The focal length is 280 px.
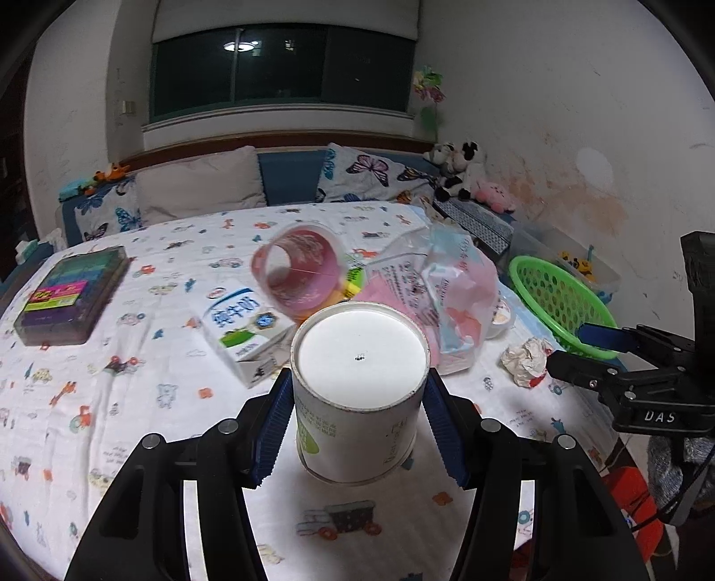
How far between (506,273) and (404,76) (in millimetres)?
1870

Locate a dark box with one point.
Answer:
[72, 297]

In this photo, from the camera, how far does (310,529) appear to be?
138mm

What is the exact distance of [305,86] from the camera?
1544mm

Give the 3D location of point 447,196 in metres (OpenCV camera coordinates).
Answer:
(0.480, -0.570, 1.325)

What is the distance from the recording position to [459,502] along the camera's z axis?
0.513ft

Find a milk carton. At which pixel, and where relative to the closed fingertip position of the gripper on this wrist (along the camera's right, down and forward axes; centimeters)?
(244, 326), offset (-9.9, -1.5, 9.9)

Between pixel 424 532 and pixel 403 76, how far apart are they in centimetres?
254.4

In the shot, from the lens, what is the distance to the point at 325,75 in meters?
1.523

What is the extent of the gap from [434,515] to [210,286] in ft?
1.193

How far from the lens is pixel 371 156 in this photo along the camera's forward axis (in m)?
1.204

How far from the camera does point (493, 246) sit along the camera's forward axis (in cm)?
106.1

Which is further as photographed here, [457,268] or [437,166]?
[437,166]

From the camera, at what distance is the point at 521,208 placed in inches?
44.11

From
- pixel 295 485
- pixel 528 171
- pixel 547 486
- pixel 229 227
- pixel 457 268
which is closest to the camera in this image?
pixel 547 486

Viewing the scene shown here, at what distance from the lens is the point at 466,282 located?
0.212 m

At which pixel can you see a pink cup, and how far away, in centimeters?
[295,277], 33.5 centimeters

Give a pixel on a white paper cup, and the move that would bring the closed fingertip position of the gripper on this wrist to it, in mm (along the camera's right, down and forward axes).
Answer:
(360, 393), offset (1, -5, -44)

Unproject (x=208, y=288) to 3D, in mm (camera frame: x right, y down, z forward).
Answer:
(-201, -22, 336)

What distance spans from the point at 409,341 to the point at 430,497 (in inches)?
5.70

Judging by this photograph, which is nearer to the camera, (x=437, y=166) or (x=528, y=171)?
(x=528, y=171)
